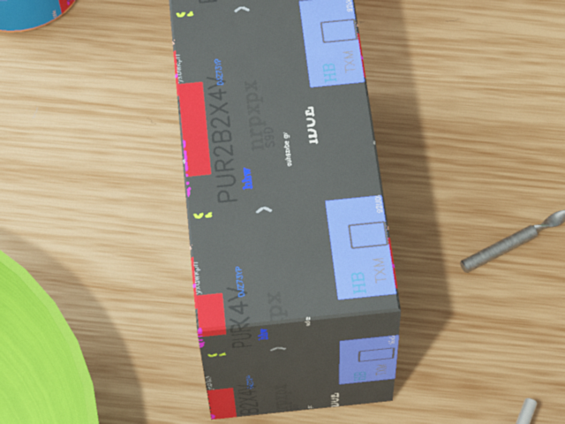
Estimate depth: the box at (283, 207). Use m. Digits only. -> 0.525
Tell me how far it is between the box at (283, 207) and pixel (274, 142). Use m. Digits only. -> 0.024
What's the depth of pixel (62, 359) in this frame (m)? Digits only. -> 0.530
